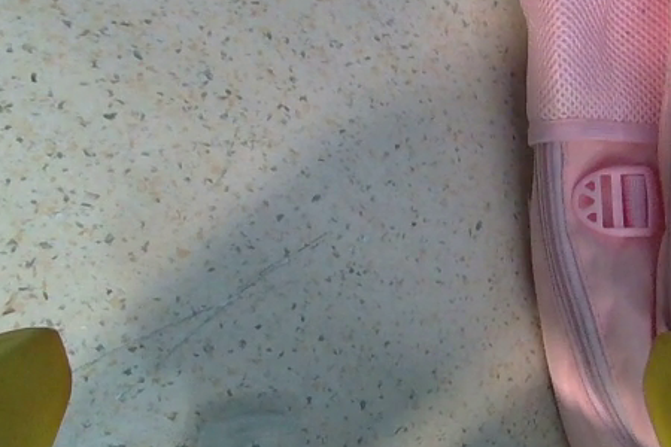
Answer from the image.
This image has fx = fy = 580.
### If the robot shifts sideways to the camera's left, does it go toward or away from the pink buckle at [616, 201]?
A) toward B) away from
B) away from

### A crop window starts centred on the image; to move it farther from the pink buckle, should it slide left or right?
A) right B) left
B) left

